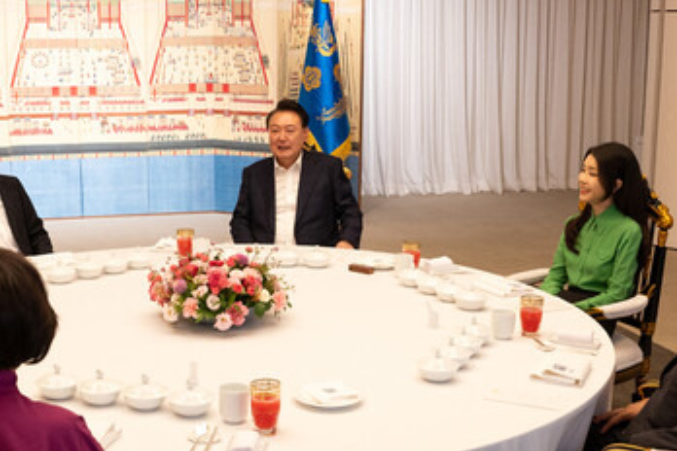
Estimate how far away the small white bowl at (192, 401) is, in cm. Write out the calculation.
Edge pixels: (167, 403), (212, 403)
Physical size ≈ 11.1 cm
Size in pixels = 212 − 167 = 45 px
Focal length ≈ 1080 px
Depth = focal length × physical size ÷ size in pixels = 1080 × 11.1 ÷ 45 = 266.4 cm
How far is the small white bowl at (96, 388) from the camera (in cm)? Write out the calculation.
Edge pixels: (77, 390), (120, 390)
Physical size ≈ 11.1 cm
Size in pixels = 120 − 77 = 43 px
Depth = focal length × physical size ÷ size in pixels = 1080 × 11.1 ÷ 43 = 278.8 cm
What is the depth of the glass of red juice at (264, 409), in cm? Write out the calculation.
Edge pixels: (265, 377), (265, 435)
Physical size ≈ 13.6 cm
Size in pixels = 435 − 377 = 58 px
Depth = focal length × physical size ÷ size in pixels = 1080 × 13.6 ÷ 58 = 253.2 cm
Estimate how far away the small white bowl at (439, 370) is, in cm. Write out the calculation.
Edge pixels: (419, 370), (458, 370)
Physical size ≈ 10.6 cm
Size in pixels = 458 − 419 = 39 px
Depth = focal length × physical size ÷ size in pixels = 1080 × 10.6 ÷ 39 = 293.5 cm
